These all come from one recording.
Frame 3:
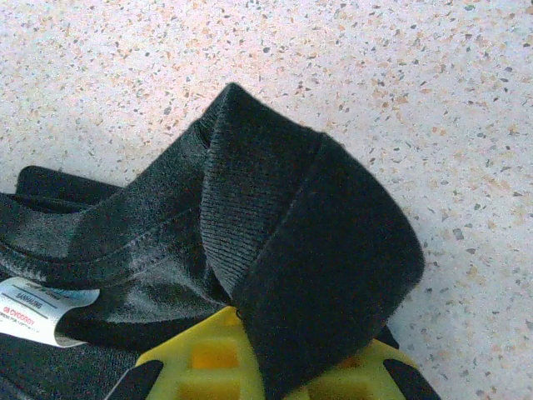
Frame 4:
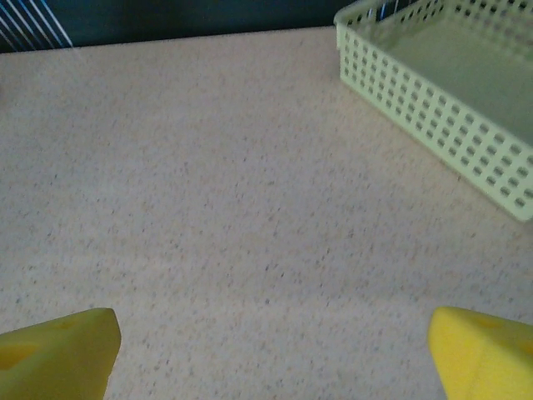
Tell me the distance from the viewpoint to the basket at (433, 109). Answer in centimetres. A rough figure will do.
About 31 cm.
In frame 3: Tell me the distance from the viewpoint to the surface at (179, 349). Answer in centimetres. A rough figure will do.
About 7 cm.
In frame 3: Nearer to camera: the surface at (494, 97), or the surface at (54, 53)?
The surface at (494, 97).
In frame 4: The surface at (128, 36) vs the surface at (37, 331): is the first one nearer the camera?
No.
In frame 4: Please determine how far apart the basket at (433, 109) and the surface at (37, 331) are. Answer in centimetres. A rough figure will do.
About 34 cm.
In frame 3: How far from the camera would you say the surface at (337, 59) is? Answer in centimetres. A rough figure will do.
About 15 cm.
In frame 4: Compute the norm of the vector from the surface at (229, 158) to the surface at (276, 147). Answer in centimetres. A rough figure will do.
About 6 cm.
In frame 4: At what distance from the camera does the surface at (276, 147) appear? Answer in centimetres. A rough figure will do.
About 38 cm.
